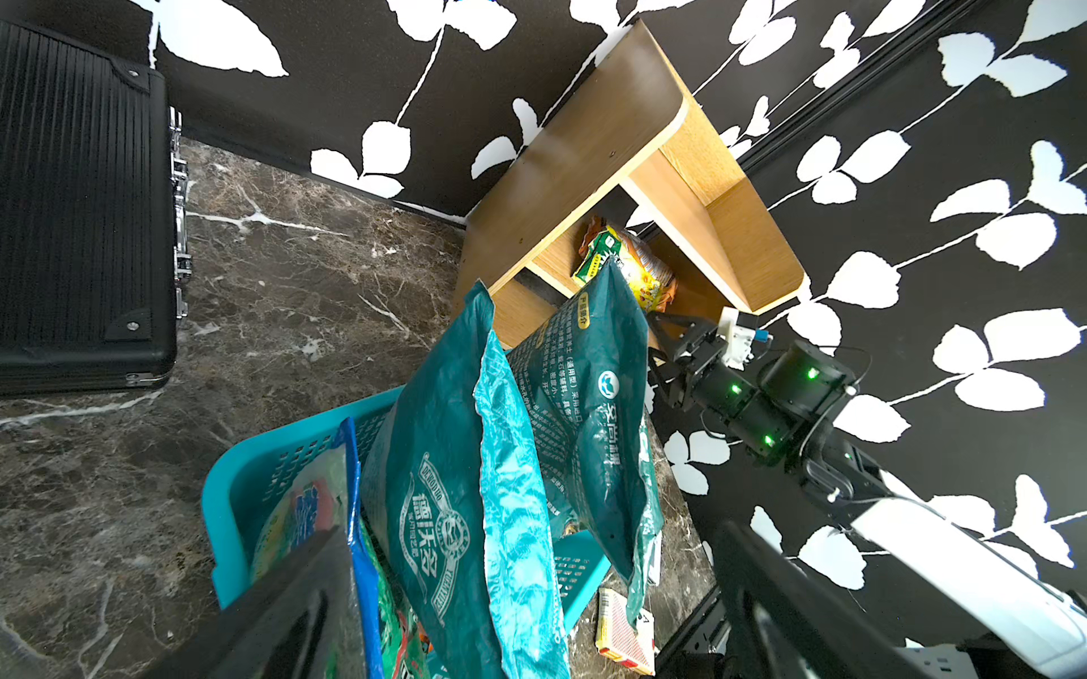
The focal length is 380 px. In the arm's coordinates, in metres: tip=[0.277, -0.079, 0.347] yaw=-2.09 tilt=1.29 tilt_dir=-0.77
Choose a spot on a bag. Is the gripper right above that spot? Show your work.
Bag: at (579, 361)
Going straight down, the gripper lands at: (239, 641)
Error right in the image ≈ 0.055 m
Error up in the image ≈ 0.097 m
Image right, in the arm's axes = (cos(yaw), sin(yaw)) = (cos(-2.09), sin(-2.09)) = (-0.496, -0.868)
Image up, in the arm's axes = (-sin(yaw), cos(yaw)) = (0.868, -0.496)
Move = error right · image right + error up · image up = 0.055 · (-0.496, -0.868) + 0.097 · (0.868, -0.496) = (0.057, -0.096) m
New position = tip + move = (0.277, -0.079) + (0.057, -0.096) = (0.334, -0.175) m
Length of the move = √(0.057² + (-0.096)²) = 0.112 m
Lined up (within 0.02 m)? 0.112 ≥ 0.02, so no
